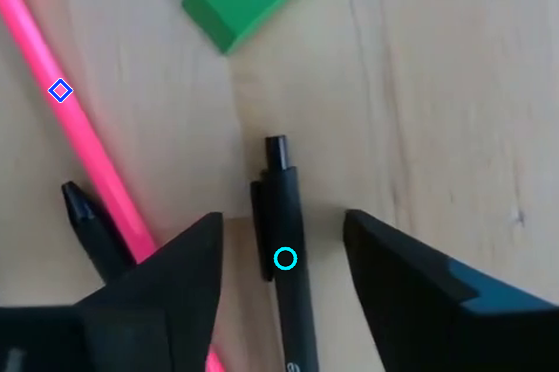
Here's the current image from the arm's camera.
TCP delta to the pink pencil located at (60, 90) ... 6 centimeters left; 4 centimeters up; 1 centimeter forward
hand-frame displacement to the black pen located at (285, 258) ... 0 centimeters left; 0 centimeters down; 1 centimeter back
